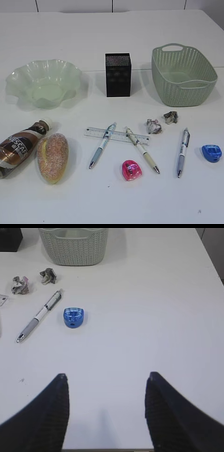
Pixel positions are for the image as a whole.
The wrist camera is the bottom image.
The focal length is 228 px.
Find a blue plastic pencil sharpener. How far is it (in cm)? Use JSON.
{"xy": [73, 316], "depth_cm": 41.7}
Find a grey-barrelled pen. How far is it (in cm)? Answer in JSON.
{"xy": [39, 315], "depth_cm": 43.0}
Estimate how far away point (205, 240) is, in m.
1.35
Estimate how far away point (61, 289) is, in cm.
49.2
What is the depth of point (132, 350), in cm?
39.4
